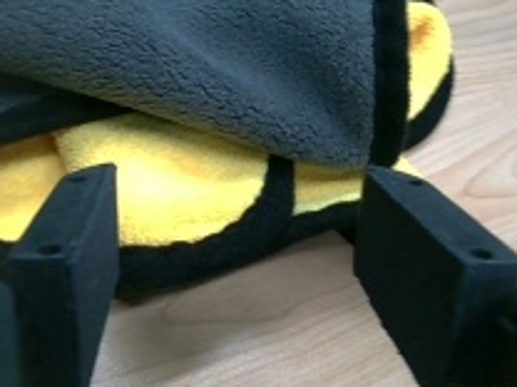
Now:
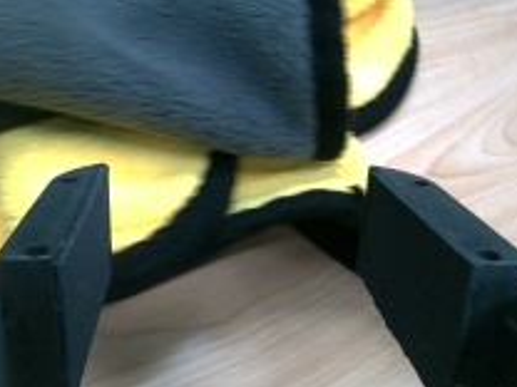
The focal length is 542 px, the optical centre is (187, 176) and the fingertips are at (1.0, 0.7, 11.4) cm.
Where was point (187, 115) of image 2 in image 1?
[257, 120]
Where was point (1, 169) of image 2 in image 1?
[76, 160]
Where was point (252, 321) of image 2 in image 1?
[304, 318]
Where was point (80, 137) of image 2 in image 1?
[151, 134]
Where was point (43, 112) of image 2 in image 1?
[121, 108]
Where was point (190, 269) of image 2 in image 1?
[248, 265]
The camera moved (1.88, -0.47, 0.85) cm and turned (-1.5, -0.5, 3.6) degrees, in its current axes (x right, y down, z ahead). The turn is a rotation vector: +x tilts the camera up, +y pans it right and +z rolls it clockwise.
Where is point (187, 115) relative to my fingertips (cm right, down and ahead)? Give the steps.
In image 1: (257, 120)
Lens distortion: small
With the camera's turn undone = (257, 120) rotated by (1.5, 0.5, -3.6) degrees = (258, 101)
Shift in x = 258 - 187 = 71 px
Pixels from centre = 258 - 187 = 71 px
Depth = (focal length × move right - pixels from centre × move ahead) / shift = (542 × 1.88 - 71 × 0.85) / 71 = (1018.96 - 60.35) / 71 = 958.61 / 71 = 13.5 cm
Right of the camera = (x - centre x) × depth / focal length = (187 - 187) × 13.5 / 542 = 0.0 cm
Down from the camera = (y - centre y) × depth / focal length = (115 - 176) × 13.5 / 542 = -1.5 cm
From the fingertips = (right, down, depth) - fingertips = (0.0, -1.5, 13.5) - (1.0, 0.7, 11.4) = (-1.0, -2.2, 2.1) cm
Between the fingers? no
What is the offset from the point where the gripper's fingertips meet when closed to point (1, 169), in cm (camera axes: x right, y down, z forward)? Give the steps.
In image 1: (76, 160)
Lens distortion: small
With the camera's turn undone = (76, 160) rotated by (1.5, 0.5, -3.6) degrees = (80, 153)
Shift in x = 80 - 1 = 79 px
Pixels from centre = 80 - 187 = -107 px
Depth = (focal length × move right - pixels from centre × move ahead) / shift = (542 × 1.88 - (-107) × 0.85) / 79 = (1018.96 - (-90.95)) / 79 = 1109.91 / 79 = 14.0 cm
Right of the camera = (x - centre x) × depth / focal length = (1 - 187) × 14.0 / 542 = -4.8 cm
Down from the camera = (y - centre y) × depth / focal length = (169 - 176) × 14.0 / 542 = -0.2 cm
From the fingertips = (right, down, depth) - fingertips = (-4.8, -0.2, 14.0) - (1.0, 0.7, 11.4) = (-5.8, -0.9, 2.6) cm
Between the fingers? no
